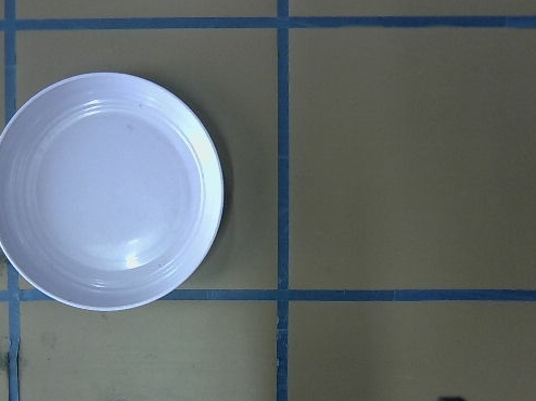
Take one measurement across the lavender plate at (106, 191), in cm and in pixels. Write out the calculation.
Physical size ≈ 20.0 cm
Opposite edges: (105, 73), (105, 310)
Size in pixels = 310 − 73 = 237 px
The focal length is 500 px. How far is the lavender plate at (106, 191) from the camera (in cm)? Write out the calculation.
Distance from the camera = focal length × physical size ÷ size in pixels = 500 × 20.0 ÷ 237 = 42.2 cm
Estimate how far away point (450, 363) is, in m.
0.44
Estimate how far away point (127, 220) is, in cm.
44.4
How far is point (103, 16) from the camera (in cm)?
44.2
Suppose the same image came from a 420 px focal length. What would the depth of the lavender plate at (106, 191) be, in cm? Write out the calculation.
Distance from the camera = focal length × physical size ÷ size in pixels = 420 × 20.0 ÷ 237 = 35.4 cm
